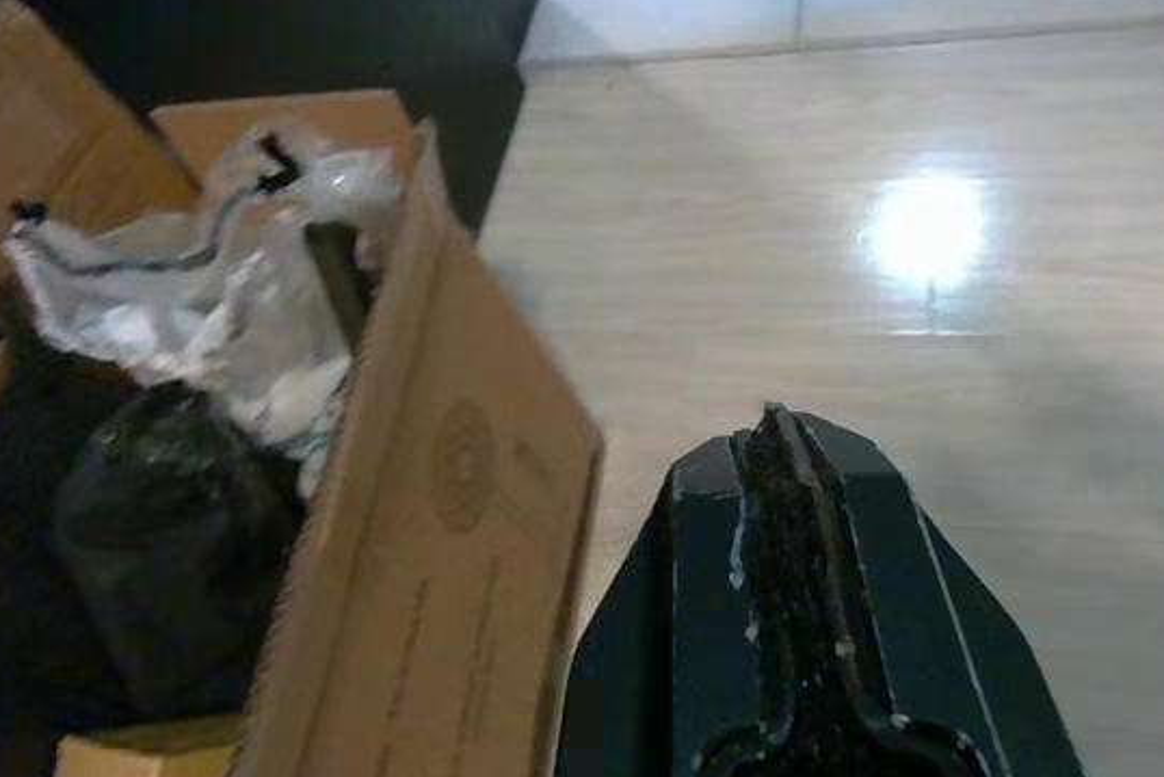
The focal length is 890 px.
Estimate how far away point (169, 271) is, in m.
0.43
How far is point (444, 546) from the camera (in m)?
0.51
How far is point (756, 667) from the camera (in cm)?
6.4
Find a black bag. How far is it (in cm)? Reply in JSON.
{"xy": [163, 540], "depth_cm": 42.7}
